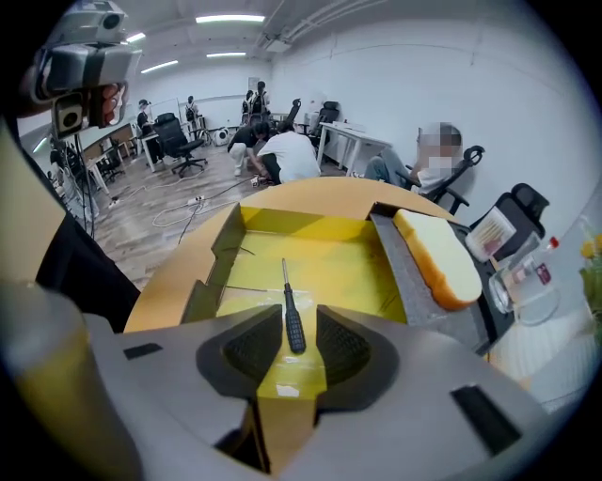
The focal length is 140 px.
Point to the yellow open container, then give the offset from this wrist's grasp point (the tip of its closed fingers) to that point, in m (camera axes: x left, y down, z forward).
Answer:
(339, 268), offset (-0.059, -0.011, 0.088)

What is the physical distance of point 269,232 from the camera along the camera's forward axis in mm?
219

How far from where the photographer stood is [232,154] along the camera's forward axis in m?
1.692

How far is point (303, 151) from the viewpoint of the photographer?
114.0 centimetres

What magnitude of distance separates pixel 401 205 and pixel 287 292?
39.2 cm

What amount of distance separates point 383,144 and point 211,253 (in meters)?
2.086

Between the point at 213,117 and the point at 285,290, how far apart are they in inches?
214.57

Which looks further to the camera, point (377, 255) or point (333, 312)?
point (377, 255)

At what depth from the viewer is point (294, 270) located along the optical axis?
18.6cm

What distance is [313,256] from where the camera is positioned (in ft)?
0.667

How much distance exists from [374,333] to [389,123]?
7.630 feet

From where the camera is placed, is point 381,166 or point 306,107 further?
point 306,107

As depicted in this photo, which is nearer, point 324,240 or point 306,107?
point 324,240

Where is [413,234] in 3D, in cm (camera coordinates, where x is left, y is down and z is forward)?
(-13.6, -0.5, 14.8)

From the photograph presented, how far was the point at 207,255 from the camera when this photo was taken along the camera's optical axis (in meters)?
0.186

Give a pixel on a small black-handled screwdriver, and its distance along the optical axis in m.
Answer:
[293, 315], 0.138 m

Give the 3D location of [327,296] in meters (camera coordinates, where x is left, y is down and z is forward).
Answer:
(-0.032, 0.071, 0.166)

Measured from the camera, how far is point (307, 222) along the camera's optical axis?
8.05 inches

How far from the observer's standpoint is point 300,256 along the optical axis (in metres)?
0.200
